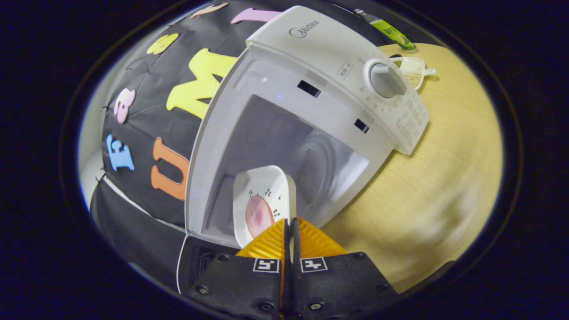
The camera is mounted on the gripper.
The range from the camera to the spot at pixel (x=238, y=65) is 8.7 centimeters.
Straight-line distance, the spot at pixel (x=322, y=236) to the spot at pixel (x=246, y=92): 14.6 centimeters.
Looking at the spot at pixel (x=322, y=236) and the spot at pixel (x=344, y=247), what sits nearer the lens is the spot at pixel (x=322, y=236).
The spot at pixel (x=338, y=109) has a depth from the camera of 12.3 centimeters.
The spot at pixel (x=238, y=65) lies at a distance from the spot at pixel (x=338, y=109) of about 10.3 centimeters.
